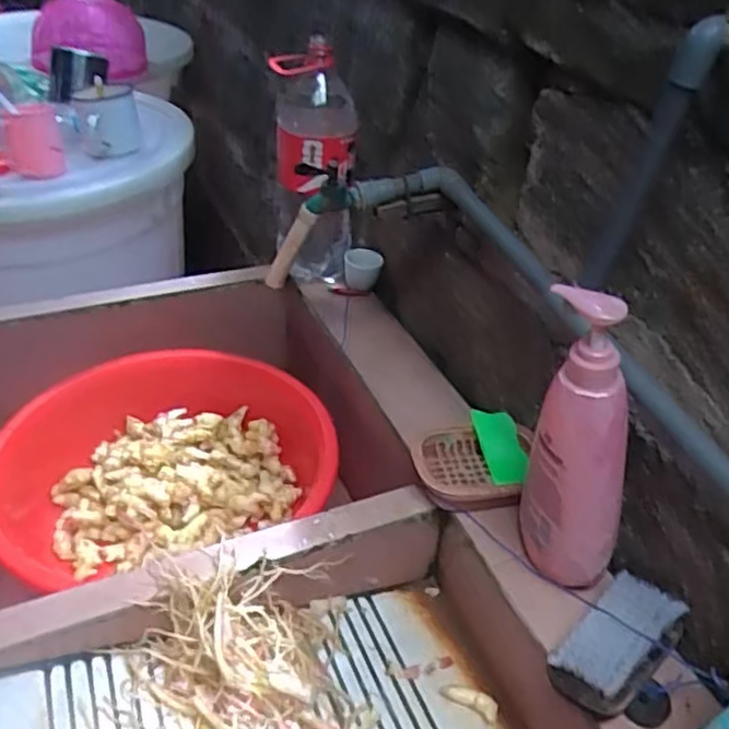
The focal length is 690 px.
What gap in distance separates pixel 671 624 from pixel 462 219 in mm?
503

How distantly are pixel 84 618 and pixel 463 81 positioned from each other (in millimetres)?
707

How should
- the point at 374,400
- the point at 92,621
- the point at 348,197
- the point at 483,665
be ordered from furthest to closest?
the point at 374,400
the point at 348,197
the point at 483,665
the point at 92,621

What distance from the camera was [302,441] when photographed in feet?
3.273

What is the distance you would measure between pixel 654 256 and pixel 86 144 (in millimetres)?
1199

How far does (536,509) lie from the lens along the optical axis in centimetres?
60.5

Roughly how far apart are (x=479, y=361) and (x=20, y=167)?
0.970 m

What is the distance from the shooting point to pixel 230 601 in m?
0.614

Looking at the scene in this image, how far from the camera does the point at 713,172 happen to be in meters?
0.504

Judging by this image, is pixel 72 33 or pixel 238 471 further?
pixel 72 33

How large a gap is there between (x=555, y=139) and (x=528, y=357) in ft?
0.731

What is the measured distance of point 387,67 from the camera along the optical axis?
104.9 cm

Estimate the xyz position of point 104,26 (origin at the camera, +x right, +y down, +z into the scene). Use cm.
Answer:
(-74.0, -96.2, 197.7)

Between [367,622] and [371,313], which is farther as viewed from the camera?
[371,313]

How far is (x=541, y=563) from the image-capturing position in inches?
24.40

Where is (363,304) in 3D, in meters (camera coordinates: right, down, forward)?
(-0.001, -0.092, 1.057)

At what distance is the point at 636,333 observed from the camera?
592mm

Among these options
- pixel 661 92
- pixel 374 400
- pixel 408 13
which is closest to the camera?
pixel 661 92

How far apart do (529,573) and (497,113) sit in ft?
1.634

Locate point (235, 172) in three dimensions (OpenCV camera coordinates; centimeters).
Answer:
(-36.0, -53.7, 193.7)

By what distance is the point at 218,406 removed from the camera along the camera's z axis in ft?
3.450

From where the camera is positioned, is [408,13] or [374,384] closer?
[374,384]

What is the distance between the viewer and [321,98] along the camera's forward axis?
1014 mm
